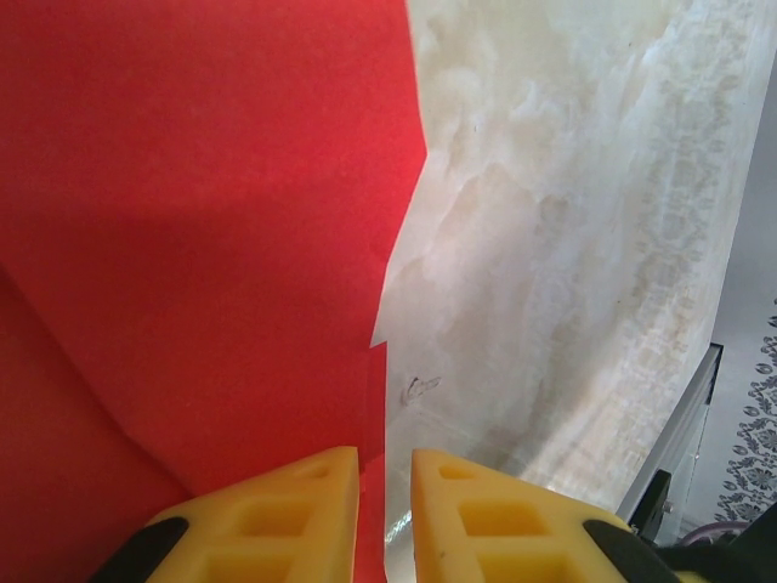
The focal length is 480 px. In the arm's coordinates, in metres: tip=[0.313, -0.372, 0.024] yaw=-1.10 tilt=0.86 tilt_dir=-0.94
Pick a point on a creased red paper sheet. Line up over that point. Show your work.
Creased red paper sheet: at (211, 158)
Going straight down, the gripper lands at: (362, 457)
Error right in the image ≈ -0.025 m
Error up in the image ≈ 0.060 m
Image right, in the arm's axes = (cos(yaw), sin(yaw)) = (cos(-1.10), sin(-1.10)) = (0.454, -0.891)
Image up, in the arm's axes = (-sin(yaw), cos(yaw)) = (0.891, 0.454)
Move = error right × image right + error up × image up = -0.025 × (0.454, -0.891) + 0.060 × (0.891, 0.454) = (0.042, 0.050) m
New position = tip + move = (0.313, -0.372) + (0.042, 0.050) = (0.355, -0.322) m
Distance to move = √(0.042² + 0.050²) = 0.065 m
Already lined up (within 0.02 m)? 0.065 ≥ 0.02, so no
